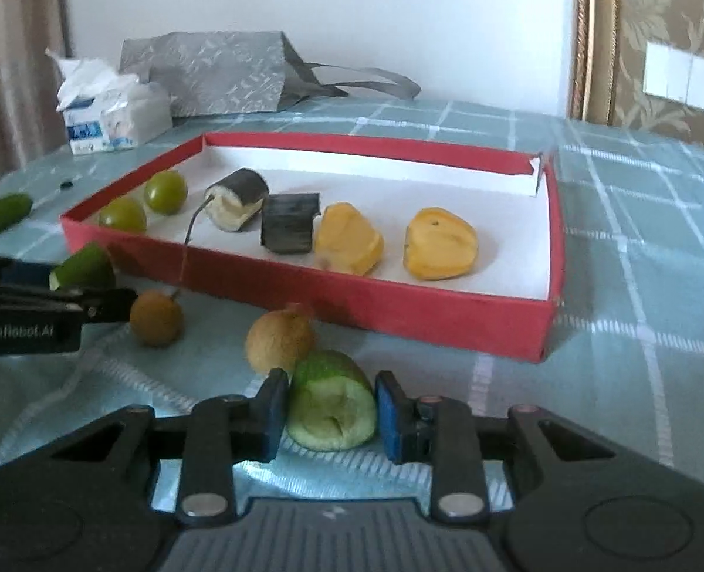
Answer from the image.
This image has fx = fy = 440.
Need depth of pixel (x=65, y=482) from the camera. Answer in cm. 5.3 cm
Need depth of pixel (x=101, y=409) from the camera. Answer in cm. 16.7 cm
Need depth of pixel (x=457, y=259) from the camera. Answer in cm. 23.2 cm
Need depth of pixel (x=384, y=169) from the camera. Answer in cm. 35.0 cm
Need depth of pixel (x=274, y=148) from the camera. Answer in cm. 37.8 cm
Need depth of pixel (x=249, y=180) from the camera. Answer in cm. 28.4 cm
